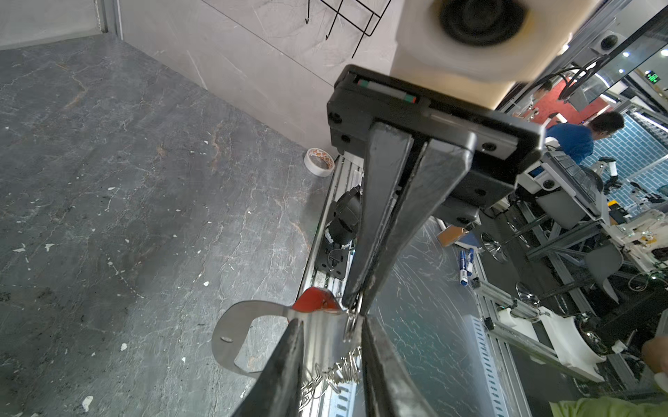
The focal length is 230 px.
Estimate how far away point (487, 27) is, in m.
0.06
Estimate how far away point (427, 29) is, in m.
0.07
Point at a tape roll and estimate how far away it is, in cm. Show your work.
Pixel: (318, 162)
Edge pixels: (304, 156), (333, 168)
Span in the image = √((333 − 304)² + (168 − 156)²) = 31 px
Real span ≈ 9.3 cm
Depth = focal length × real span ÷ span in the image = 230 × 9.3 ÷ 31 = 69.0 cm
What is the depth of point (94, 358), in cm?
27.8
